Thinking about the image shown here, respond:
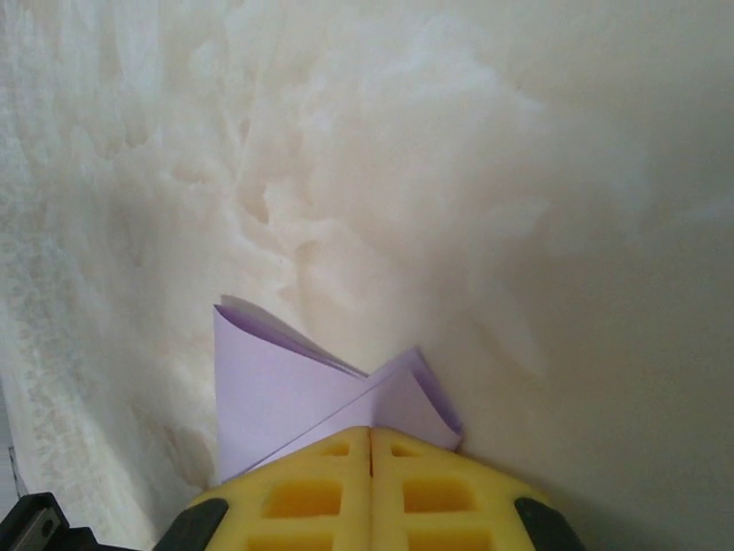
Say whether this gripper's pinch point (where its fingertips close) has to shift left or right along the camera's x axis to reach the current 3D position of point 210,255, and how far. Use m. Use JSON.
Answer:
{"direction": "left", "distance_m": 0.046}

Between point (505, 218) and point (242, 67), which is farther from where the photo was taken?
point (242, 67)

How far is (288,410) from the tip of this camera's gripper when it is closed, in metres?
0.027

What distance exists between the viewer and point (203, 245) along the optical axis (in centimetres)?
13.2

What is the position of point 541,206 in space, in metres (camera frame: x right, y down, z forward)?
(0.024, -0.010, 0.063)

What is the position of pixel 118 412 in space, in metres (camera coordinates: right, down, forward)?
(-0.124, 0.066, 0.223)

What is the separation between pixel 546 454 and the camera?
0.069m

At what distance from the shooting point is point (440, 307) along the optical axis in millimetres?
78

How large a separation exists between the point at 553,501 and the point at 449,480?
1.6cm

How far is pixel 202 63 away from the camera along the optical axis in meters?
0.117

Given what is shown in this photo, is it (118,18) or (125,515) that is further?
(125,515)

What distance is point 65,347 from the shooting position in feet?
0.912

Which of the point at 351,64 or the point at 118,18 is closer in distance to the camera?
the point at 351,64

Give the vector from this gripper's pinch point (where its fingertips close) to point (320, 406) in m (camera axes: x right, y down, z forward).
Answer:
(-0.011, -0.006, 0.010)

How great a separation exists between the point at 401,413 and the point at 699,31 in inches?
2.82

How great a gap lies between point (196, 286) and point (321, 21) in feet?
0.285

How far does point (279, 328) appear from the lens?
11.3 centimetres

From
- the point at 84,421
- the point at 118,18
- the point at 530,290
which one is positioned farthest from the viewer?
the point at 84,421

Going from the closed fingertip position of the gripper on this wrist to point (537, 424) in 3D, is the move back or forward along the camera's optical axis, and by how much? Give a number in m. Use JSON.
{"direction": "back", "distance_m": 0.024}

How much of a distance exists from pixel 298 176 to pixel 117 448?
213 mm

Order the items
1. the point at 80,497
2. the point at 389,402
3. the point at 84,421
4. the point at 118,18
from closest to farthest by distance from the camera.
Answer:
1. the point at 389,402
2. the point at 118,18
3. the point at 84,421
4. the point at 80,497

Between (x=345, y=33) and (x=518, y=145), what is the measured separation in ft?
0.133

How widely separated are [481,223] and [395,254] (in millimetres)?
19

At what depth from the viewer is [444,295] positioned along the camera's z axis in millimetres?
77

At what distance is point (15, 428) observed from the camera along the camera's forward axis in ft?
1.735

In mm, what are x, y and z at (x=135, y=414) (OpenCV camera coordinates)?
(-106, 62, 205)

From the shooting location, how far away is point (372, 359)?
0.301ft
